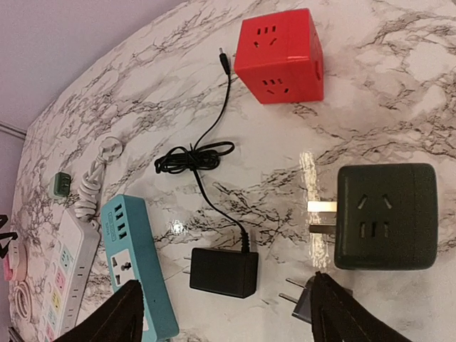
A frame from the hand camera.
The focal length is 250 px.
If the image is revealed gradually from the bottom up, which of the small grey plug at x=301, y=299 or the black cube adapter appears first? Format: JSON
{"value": "the small grey plug"}
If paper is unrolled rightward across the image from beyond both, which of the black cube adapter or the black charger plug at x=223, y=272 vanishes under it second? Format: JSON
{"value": "the black cube adapter"}
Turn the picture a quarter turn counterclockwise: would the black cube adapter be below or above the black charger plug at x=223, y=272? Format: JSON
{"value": "above"}
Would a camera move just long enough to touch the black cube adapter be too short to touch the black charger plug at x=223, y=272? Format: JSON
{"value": "yes"}
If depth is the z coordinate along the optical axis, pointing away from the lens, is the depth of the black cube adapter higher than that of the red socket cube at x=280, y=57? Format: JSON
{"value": "no"}
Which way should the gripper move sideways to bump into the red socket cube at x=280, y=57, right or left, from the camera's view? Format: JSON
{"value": "right"}
